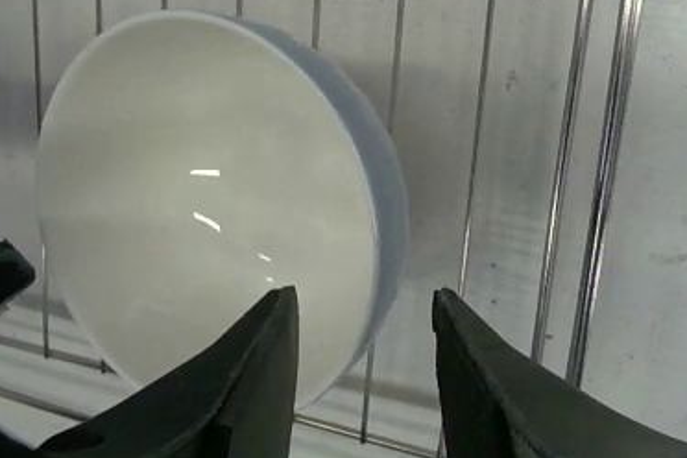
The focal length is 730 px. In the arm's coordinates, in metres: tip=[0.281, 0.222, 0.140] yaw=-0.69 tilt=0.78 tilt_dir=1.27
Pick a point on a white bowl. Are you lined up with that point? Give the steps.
White bowl: at (218, 167)
Spot straight below the gripper: (484, 191)
Error right in the picture ≈ -0.082 m
Error up in the picture ≈ 0.011 m
Picture right, in the arm's axes = (cos(yaw), sin(yaw)) = (cos(-0.69), sin(-0.69)) = (0.771, -0.637)
Picture up, in the arm's axes = (-sin(yaw), cos(yaw)) = (0.637, 0.771)
Move = error right × picture right + error up × picture up = -0.082 × (0.771, -0.637) + 0.011 × (0.637, 0.771) = (-0.056, 0.061) m
Goal = tip + move = (0.281, 0.222) + (-0.056, 0.061) = (0.225, 0.283) m
Distance to move = √((-0.056)² + 0.061²) = 0.083 m
Lined up (within 0.02 m)? 0.083 ≥ 0.02, so no
